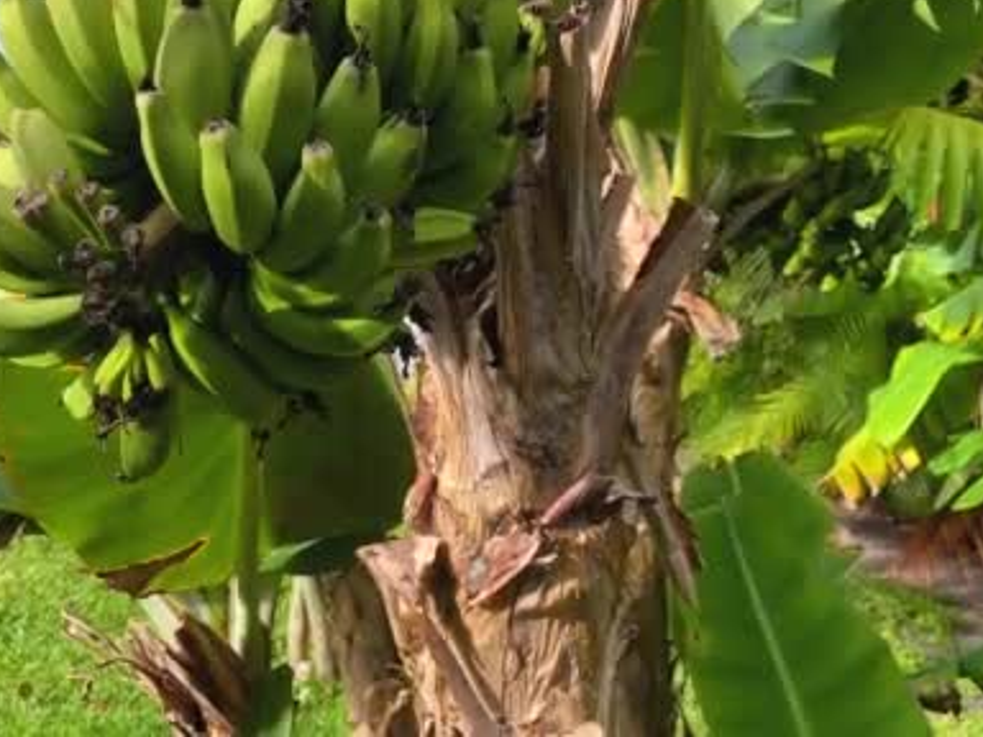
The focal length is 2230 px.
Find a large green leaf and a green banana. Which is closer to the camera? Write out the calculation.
Large green leaf: pixel (203, 477), depth ≈ 198.6 cm
Green banana: pixel (280, 95), depth ≈ 155.7 cm
Compare the depths: 155.7 < 198.6
Closer to the camera: green banana
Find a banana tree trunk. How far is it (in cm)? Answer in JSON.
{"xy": [551, 441], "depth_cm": 187.5}
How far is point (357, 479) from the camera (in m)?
2.076
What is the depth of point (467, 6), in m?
1.666
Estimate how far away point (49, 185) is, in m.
1.557
